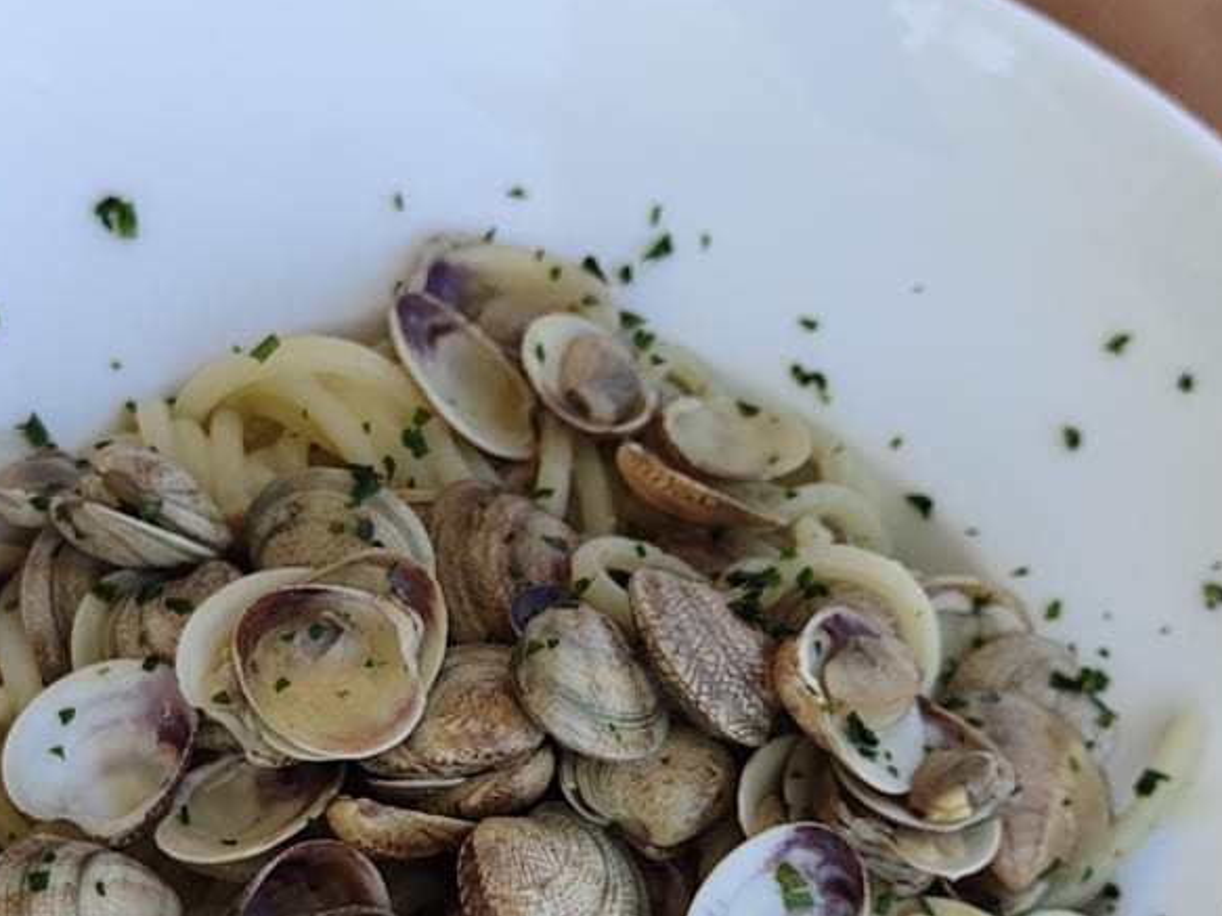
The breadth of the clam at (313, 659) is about 2.9 cm.
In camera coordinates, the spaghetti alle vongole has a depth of 29.3 cm.
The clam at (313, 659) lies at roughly 29.1 cm from the camera.
